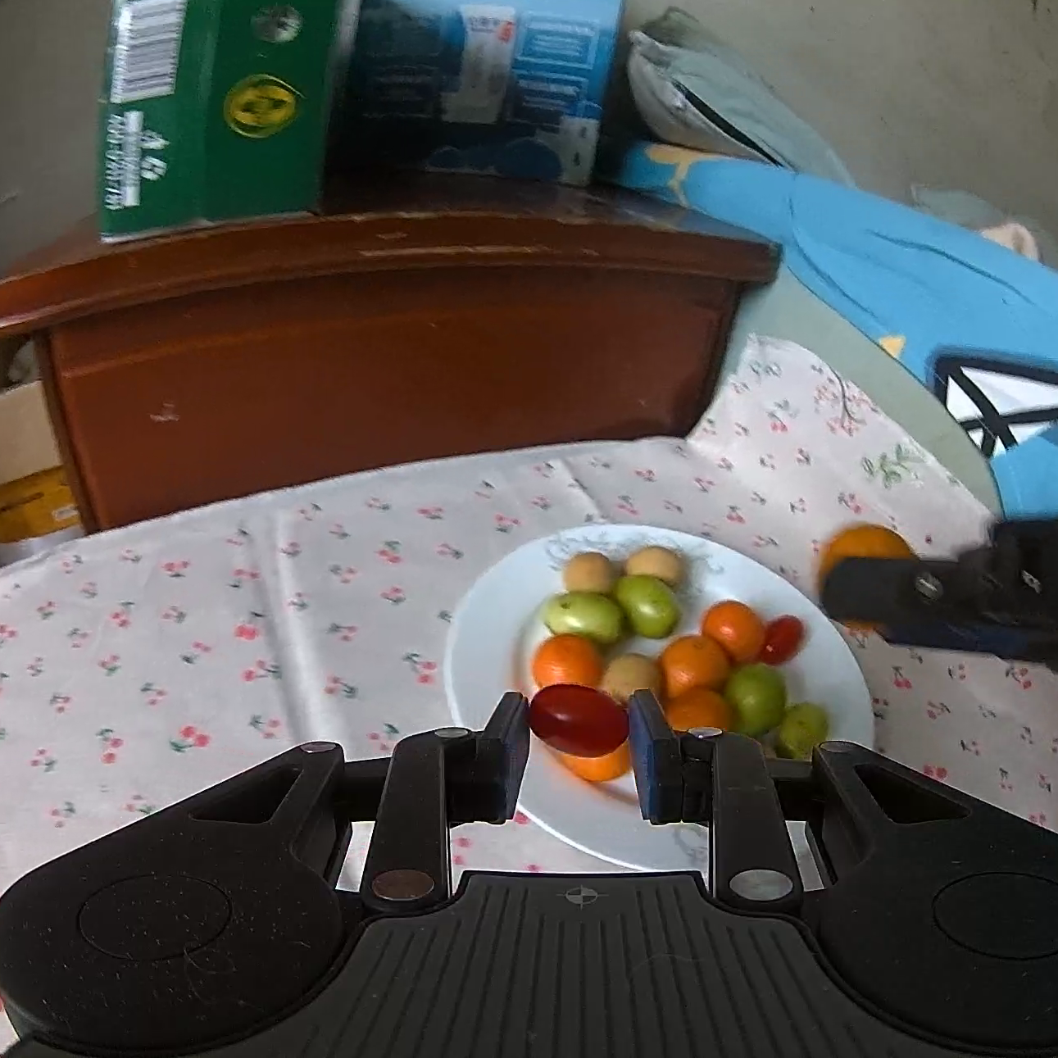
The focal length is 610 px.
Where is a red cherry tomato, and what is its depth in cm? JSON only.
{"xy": [575, 719], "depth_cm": 14.4}
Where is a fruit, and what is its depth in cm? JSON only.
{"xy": [730, 623], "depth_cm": 28.0}
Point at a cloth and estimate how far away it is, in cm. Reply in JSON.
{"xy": [111, 674], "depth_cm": 22.4}
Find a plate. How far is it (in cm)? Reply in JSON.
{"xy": [498, 630], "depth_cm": 28.1}
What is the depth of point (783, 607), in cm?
32.8
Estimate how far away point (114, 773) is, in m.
0.190
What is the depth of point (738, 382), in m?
0.430
